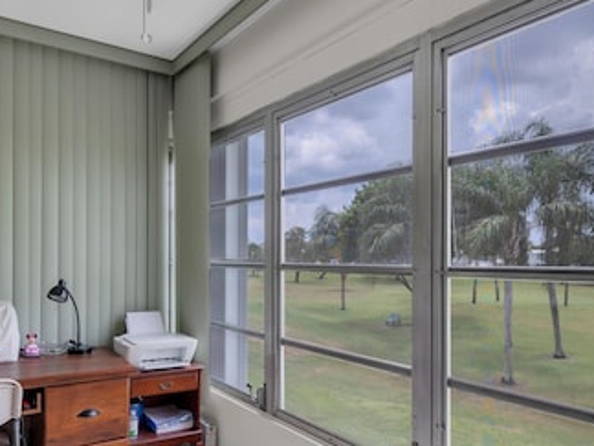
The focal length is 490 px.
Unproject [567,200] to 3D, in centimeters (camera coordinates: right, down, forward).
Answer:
(75, -5, 146)

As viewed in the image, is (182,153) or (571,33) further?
(182,153)

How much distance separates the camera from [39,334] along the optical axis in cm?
262

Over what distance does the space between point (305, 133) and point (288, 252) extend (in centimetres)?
59

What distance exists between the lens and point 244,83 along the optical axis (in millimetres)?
2693

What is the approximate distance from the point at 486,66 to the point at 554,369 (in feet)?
3.18

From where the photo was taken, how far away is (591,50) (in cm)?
146

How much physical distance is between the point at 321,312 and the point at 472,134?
40.5 inches

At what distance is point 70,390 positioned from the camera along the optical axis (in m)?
2.10

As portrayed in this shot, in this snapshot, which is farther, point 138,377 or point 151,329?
point 151,329

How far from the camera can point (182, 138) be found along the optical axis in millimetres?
3085

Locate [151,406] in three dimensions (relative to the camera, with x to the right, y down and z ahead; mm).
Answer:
(-889, 1114, 2814)

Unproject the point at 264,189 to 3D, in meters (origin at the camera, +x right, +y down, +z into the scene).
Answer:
(-0.18, -0.16, 2.60)

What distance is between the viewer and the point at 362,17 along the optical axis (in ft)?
6.71

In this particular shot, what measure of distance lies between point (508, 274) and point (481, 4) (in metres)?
0.84

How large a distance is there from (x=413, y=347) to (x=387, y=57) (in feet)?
3.59

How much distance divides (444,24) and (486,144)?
17.1 inches

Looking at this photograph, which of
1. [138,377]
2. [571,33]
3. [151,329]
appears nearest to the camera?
[571,33]

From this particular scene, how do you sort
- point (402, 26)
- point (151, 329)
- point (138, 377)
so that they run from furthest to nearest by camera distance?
point (151, 329)
point (138, 377)
point (402, 26)

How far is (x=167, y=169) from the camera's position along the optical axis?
320 centimetres

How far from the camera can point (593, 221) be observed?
1.41m

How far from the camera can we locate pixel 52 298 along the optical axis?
2.60 m

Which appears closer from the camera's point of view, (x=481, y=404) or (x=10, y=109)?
(x=481, y=404)
